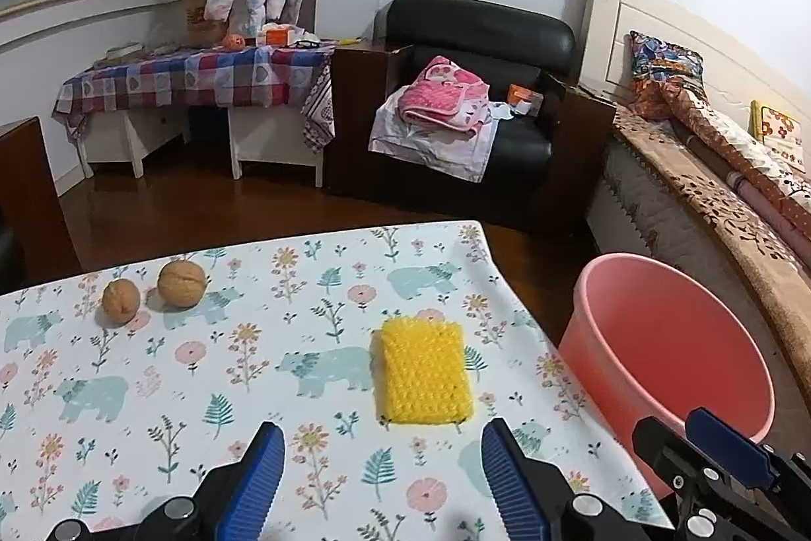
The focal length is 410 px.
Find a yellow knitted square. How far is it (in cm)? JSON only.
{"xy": [428, 389], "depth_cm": 25.1}
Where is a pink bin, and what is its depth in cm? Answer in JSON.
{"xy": [652, 344], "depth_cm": 39.0}
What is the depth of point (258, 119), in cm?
129.9
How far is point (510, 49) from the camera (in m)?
1.32
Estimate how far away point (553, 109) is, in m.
1.13
